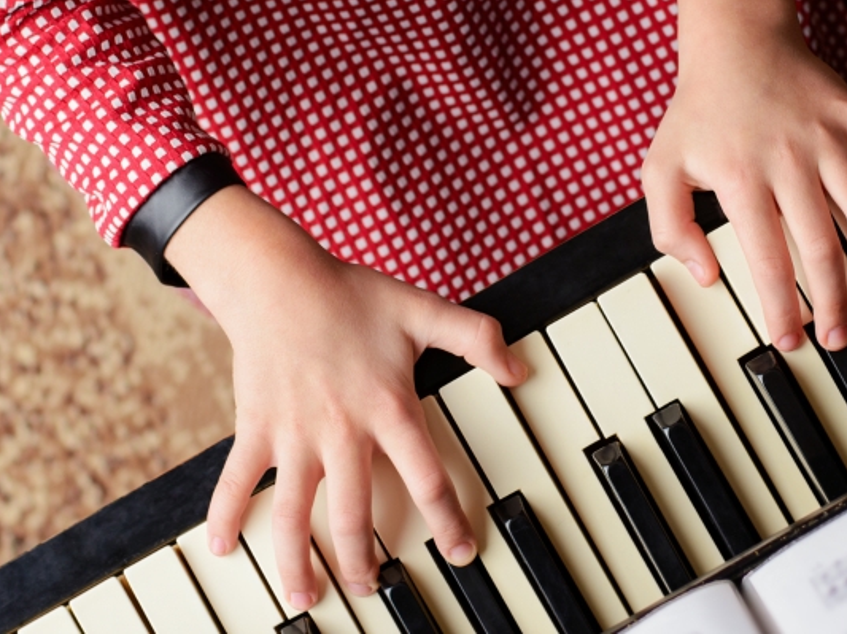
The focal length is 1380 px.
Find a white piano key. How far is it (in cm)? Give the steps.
Pixel: (572, 463)
Edges: (522, 339), (642, 606)
Span in the image = √((642 - 522)² + (606 - 339)²) = 293 px
Actual span ≈ 11.6 cm
Depth = focal length · actual span / span in the image = 1380 · 11.6 / 293 = 54.6 cm
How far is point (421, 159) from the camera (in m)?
0.689
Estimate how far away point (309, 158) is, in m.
0.678
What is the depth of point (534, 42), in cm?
69.8
